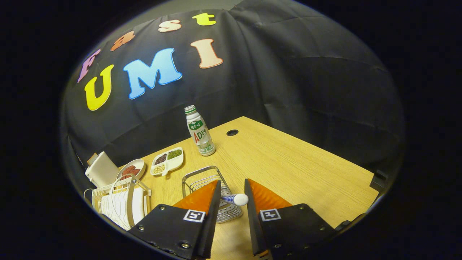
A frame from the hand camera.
How wide should I open the fingers to get around the drink bottle? (in centimetres)
5.7 cm
Depth check: which is nearer the camera, the wooden table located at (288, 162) or the drink bottle?
The wooden table
In the actual world, the drink bottle located at (199, 131) is how far from the wooden table? (in centimetres)
27.2 cm
